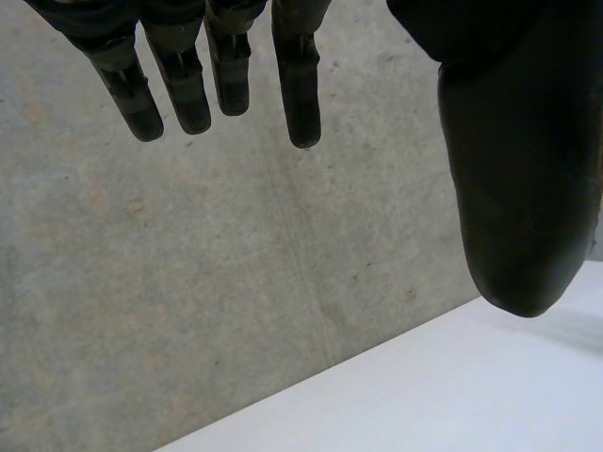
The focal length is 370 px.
**Where along the depth axis is point (67, 428), counting from the camera? Report lengths in inches. Answer in JSON.**
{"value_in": 23.3}

**Report the depth value at point (8, 150). Report lengths in inches. Answer in JSON.**
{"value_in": 22.1}

**how far is point (161, 270) from point (152, 159) in real life
Report lengths in inches. Answer in JSON.**
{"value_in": 7.5}

**What depth does the camera see point (345, 217) at? Report lengths in inches. Answer in JSON.**
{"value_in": 29.3}

